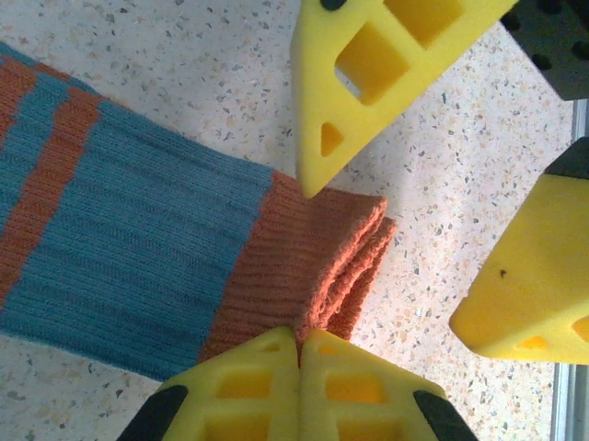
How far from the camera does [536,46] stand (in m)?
0.104

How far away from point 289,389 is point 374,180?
0.117 m

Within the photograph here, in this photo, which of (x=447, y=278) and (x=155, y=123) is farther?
(x=447, y=278)

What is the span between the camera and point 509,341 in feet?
0.279

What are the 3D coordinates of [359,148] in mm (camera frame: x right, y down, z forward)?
(13, -14, 69)

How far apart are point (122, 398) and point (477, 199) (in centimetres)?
18.0

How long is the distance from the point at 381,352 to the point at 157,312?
9.8 centimetres

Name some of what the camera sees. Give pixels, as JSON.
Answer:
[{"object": "orange cuff", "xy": [304, 248]}]

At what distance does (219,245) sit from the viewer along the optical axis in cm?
12.3

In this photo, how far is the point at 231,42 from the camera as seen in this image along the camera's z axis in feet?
0.471

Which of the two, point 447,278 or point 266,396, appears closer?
point 266,396

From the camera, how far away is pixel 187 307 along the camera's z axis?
0.116 meters

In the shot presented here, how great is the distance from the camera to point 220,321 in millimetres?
113

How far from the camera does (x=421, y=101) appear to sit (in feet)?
0.576

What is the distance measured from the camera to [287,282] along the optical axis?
9.8 centimetres

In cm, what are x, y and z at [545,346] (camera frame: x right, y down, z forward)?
(6.0, 3.0, 8.4)

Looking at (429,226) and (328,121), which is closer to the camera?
(328,121)

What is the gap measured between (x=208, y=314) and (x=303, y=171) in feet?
0.217
